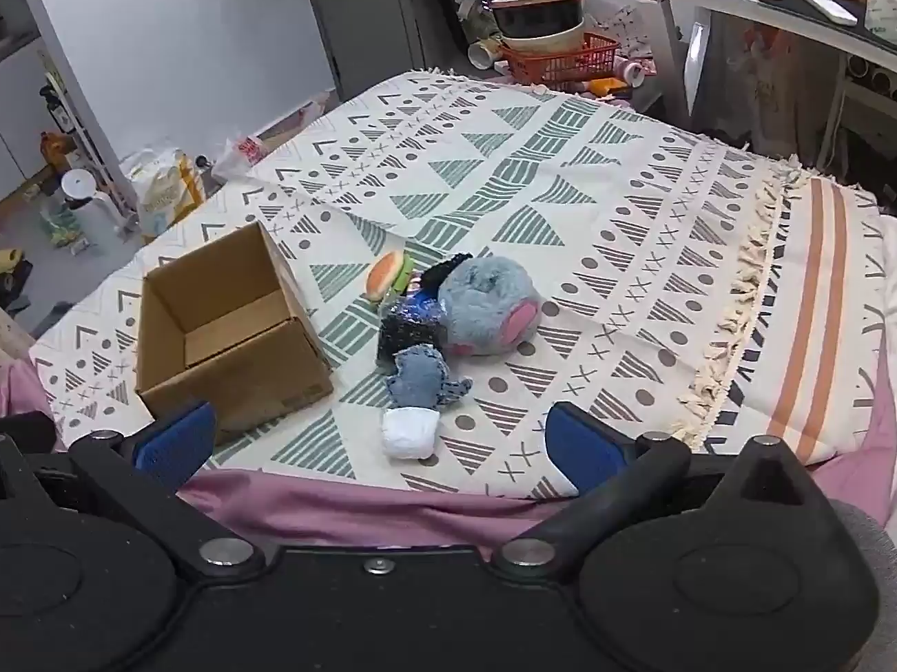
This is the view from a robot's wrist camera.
the white rolled cloth width across: 4.3cm
the fluffy grey-blue plush at (484, 305) depth from viewpoint: 42.0cm
the white rolled cloth compared to the patterned bedspread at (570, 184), nearer: the white rolled cloth
range to the dark sparkly pouch: 43.1cm
the burger plush at (388, 274) depth (from camera): 50.0cm
